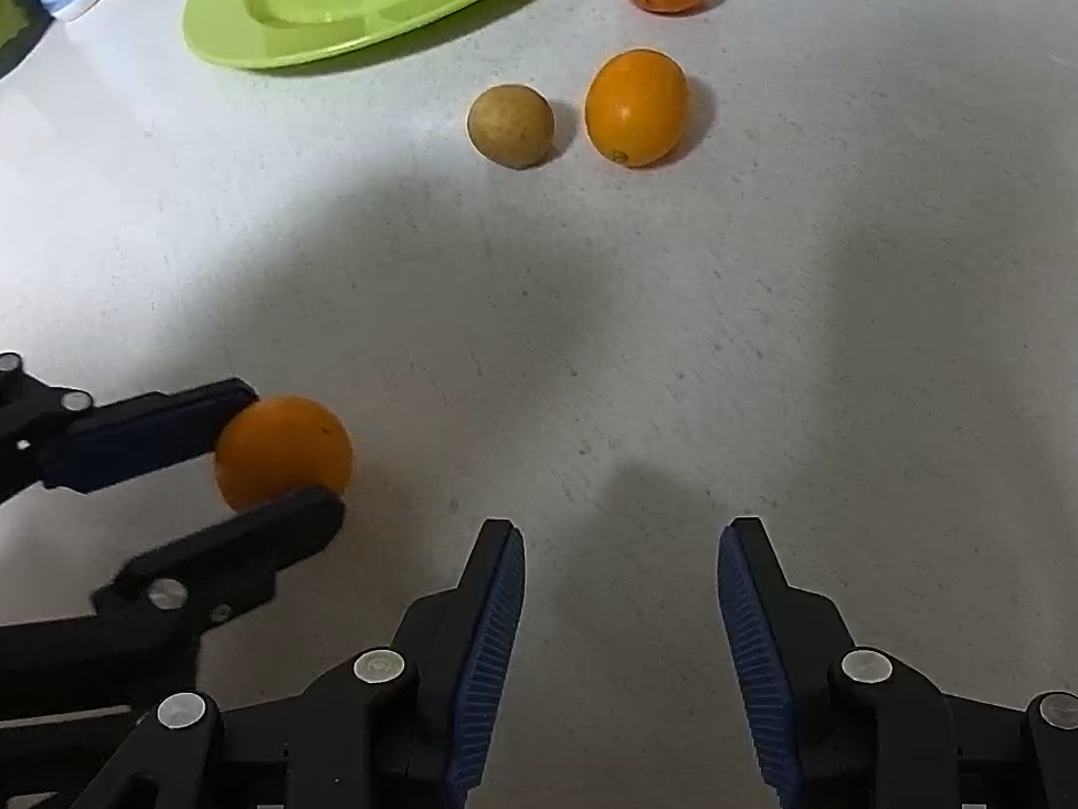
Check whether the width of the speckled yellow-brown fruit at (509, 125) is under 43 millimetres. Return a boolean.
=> true
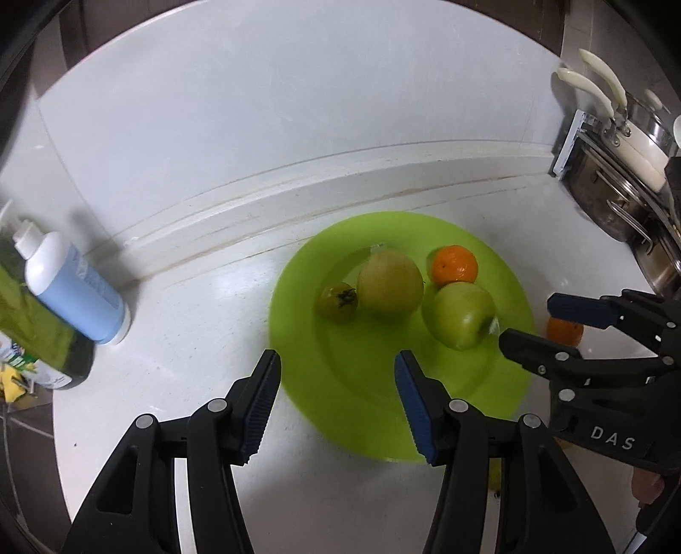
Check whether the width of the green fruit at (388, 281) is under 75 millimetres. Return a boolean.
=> true
